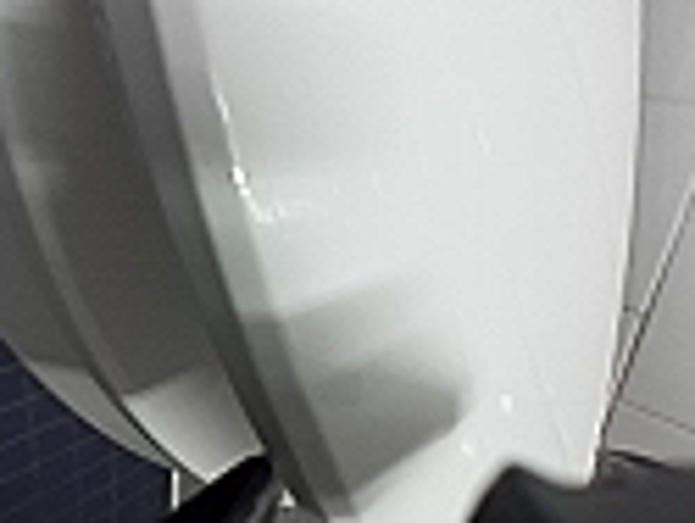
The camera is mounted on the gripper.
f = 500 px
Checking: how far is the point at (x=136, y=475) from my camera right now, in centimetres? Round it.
Close to 74cm.
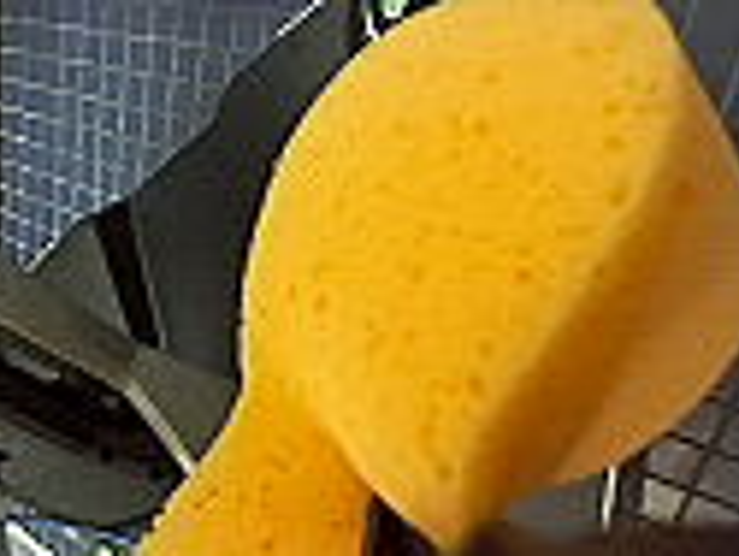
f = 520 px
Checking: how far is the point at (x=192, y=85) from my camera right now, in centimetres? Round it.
Close to 73cm.
